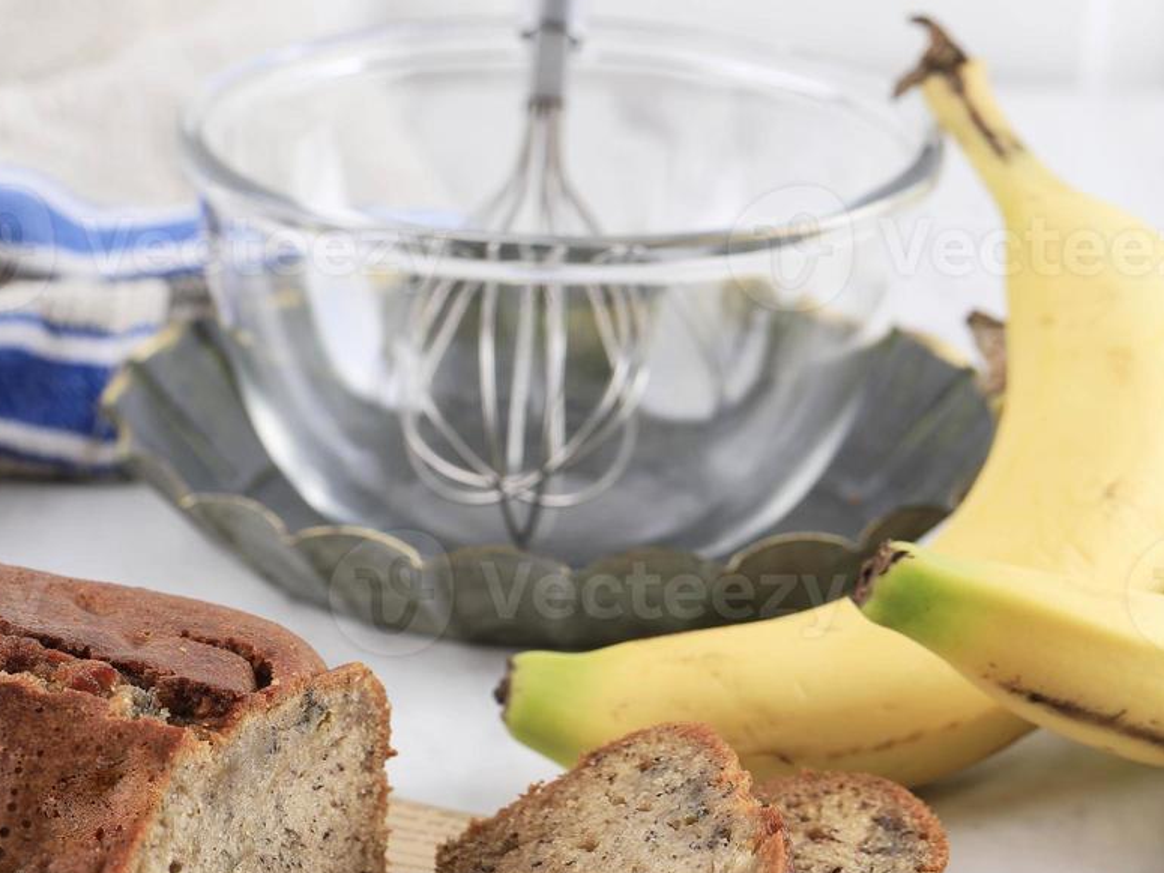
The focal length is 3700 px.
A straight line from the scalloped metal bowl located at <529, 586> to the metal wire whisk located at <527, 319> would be 8 centimetres long.
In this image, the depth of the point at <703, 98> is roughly 85 centimetres.
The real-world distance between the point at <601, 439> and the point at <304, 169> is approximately 11 centimetres.
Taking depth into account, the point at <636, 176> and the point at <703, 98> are 3 centimetres apart.
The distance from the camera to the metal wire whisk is 80 centimetres.
